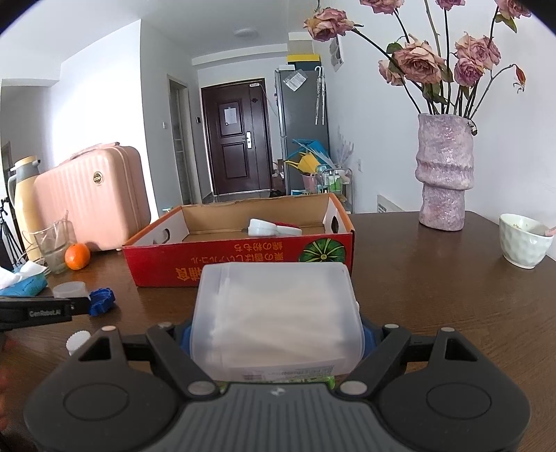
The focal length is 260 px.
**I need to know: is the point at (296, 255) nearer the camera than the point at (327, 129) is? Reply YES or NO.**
YES

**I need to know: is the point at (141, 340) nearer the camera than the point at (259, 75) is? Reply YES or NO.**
YES

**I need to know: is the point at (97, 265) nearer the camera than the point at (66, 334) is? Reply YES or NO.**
NO

